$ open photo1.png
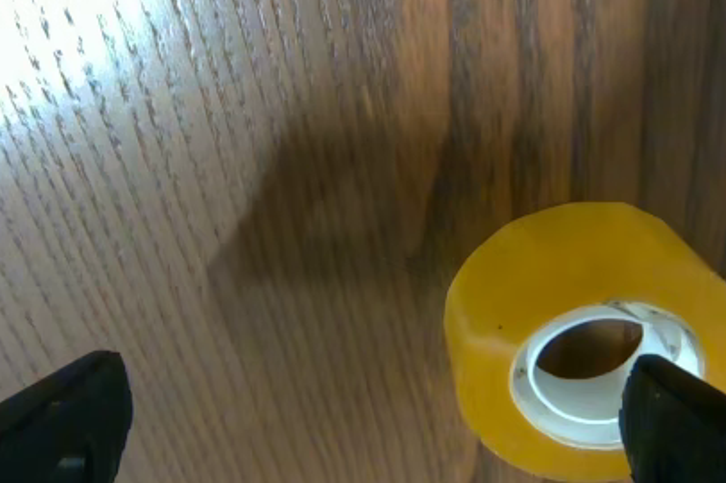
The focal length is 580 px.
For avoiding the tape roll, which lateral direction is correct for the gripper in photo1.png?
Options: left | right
left
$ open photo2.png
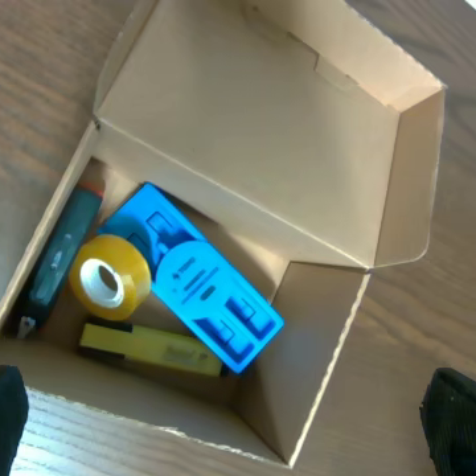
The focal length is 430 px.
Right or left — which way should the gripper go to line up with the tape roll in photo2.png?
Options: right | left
left
